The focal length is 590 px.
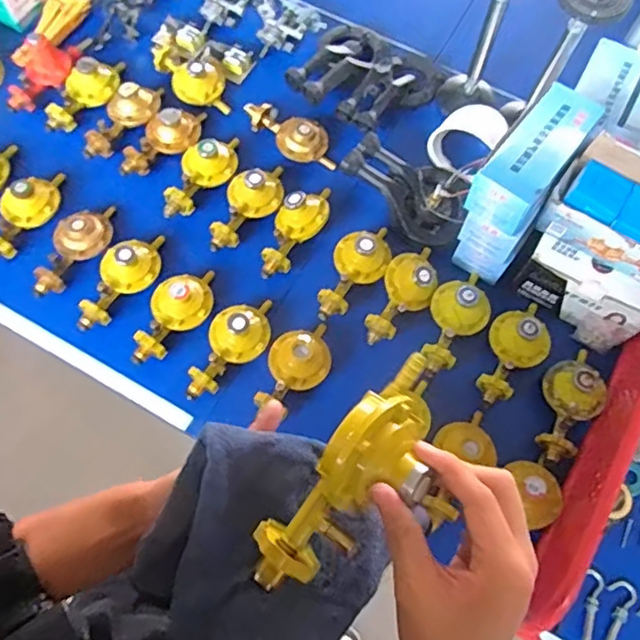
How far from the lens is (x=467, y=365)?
2.793ft

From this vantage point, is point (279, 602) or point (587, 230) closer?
point (279, 602)

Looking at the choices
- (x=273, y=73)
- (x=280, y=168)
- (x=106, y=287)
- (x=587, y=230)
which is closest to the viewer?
(x=587, y=230)

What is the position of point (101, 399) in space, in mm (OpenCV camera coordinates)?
(-724, 264, 1958)

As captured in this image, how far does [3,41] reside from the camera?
1113mm

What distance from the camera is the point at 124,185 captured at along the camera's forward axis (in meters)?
0.958

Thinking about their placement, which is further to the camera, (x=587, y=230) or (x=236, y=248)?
(x=236, y=248)

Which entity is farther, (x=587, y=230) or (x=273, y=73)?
(x=273, y=73)

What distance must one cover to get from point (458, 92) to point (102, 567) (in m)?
0.914

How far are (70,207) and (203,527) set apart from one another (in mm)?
707

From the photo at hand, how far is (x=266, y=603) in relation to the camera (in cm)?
40.1

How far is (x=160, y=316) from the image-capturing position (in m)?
0.843

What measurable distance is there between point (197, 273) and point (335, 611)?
60.3cm

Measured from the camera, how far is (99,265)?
0.891 meters

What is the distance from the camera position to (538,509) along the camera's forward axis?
748 millimetres

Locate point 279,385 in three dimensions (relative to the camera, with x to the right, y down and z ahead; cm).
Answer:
(-5.5, 9.0, 80.6)

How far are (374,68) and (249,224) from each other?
1.148 feet

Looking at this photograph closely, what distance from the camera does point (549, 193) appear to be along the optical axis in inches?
30.03

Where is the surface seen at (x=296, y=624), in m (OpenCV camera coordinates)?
(-0.016, 0.203, 0.394)

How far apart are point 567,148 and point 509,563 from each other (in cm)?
56.7

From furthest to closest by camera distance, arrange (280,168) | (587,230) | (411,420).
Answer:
1. (280,168)
2. (587,230)
3. (411,420)

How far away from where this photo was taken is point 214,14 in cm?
108.4

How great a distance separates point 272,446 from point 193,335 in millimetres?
475
